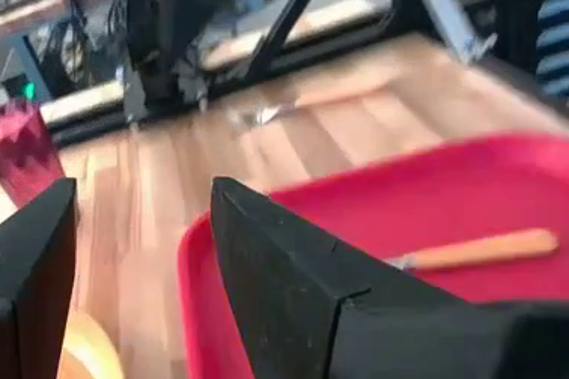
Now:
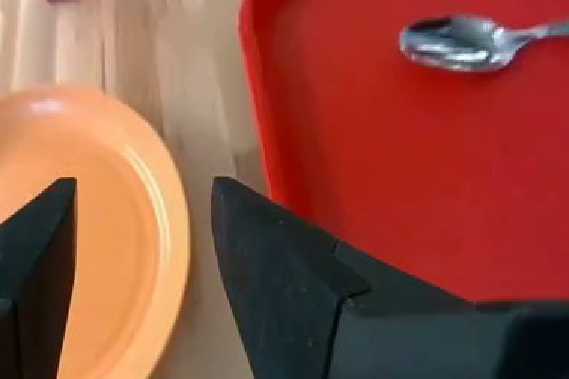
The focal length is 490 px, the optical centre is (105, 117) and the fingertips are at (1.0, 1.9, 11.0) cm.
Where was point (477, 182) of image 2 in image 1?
out of view
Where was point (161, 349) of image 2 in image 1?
out of view
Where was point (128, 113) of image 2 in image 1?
[91, 324]
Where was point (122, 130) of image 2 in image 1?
[83, 337]
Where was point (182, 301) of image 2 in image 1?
out of view
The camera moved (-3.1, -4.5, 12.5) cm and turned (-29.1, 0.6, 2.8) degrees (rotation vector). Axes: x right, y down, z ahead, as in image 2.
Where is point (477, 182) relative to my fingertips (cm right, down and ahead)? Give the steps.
Match in image 1: out of view, so can't triangulate
Depth by eye ≈ 25.9 cm
Right of the camera ≈ 20.0 cm
Down from the camera ≈ 3.5 cm
From the fingertips = (right, down, depth) - fingertips = (20.0, 3.5, 25.9) - (1.0, 1.9, 11.0) = (19.0, 1.6, 14.9) cm
Between the fingers? no
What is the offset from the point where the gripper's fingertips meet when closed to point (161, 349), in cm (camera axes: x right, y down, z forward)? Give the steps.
Match in image 1: out of view, so can't triangulate
Depth by eye ≈ 25.4 cm
Right of the camera ≈ 2.9 cm
Down from the camera ≈ 12.2 cm
From the fingertips = (right, down, depth) - fingertips = (2.9, 12.2, 25.4) - (1.0, 1.9, 11.0) = (1.9, 10.3, 14.4) cm
Between the fingers? no
